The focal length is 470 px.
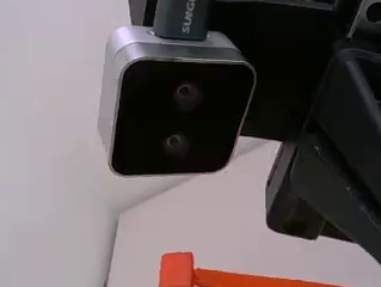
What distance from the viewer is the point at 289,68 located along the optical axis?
15.5 centimetres

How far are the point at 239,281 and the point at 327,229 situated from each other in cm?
8.9

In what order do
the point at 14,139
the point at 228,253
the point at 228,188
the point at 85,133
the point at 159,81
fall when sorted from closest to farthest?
the point at 159,81 → the point at 228,253 → the point at 14,139 → the point at 228,188 → the point at 85,133

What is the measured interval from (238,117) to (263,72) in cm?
2.2

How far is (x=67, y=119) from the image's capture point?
3.180 ft

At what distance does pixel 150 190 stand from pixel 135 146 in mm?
913

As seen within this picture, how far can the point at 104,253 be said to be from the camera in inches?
35.85

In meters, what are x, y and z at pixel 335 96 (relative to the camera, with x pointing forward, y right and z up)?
(0.127, 0.039, 0.013)

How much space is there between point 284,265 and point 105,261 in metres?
0.39

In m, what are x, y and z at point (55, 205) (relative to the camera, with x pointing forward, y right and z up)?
(0.845, -0.246, -0.112)

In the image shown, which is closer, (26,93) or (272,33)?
(272,33)

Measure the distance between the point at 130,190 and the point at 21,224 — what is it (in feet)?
1.13

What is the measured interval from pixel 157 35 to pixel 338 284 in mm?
529

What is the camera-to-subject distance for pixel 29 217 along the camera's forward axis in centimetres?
75.2

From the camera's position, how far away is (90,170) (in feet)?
3.34

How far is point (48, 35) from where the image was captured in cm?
90.0

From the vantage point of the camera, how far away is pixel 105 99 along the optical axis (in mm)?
142

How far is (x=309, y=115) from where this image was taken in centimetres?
14.0

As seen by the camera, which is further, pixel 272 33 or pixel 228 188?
pixel 228 188

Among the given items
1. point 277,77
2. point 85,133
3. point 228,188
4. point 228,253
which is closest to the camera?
point 277,77

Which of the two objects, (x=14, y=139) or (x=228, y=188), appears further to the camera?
(x=228, y=188)

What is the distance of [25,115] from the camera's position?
3.000ft

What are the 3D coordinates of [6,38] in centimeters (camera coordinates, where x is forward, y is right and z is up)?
(90.2, -35.5, 20.1)
